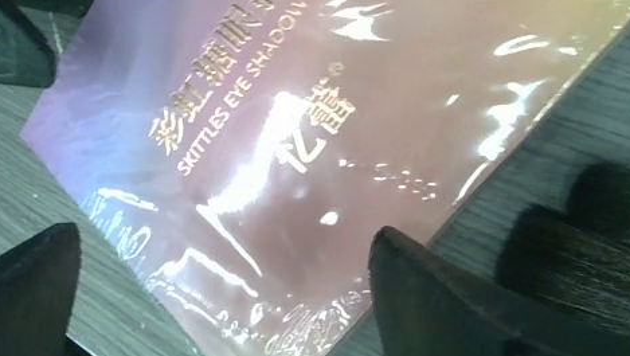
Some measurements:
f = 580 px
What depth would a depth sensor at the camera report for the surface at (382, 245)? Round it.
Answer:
0.14 m
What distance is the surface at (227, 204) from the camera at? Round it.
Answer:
0.19 m
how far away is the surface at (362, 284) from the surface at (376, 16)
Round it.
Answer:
0.08 m
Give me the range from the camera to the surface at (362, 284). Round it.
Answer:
0.17 m
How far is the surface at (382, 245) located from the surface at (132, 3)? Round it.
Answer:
0.13 m
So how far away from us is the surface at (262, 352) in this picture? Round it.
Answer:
0.19 m
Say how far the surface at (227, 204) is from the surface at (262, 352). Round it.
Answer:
0.05 m
